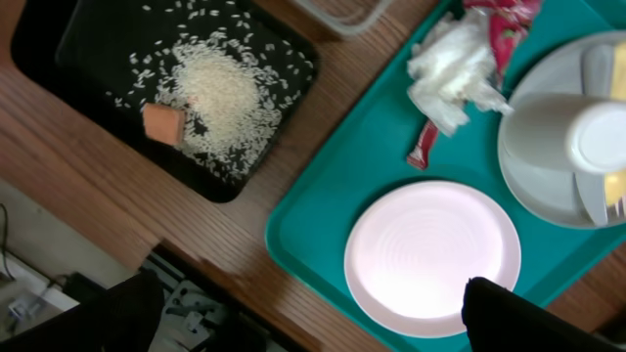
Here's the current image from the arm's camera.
[INFO] forward gripper travel left to the white plate at (433, 236) (inches): 9
[INFO] the cup left-right relation to gripper: right
[INFO] hand lateral shift for the white plate at (433, 236) (inches; count right as positive): +5
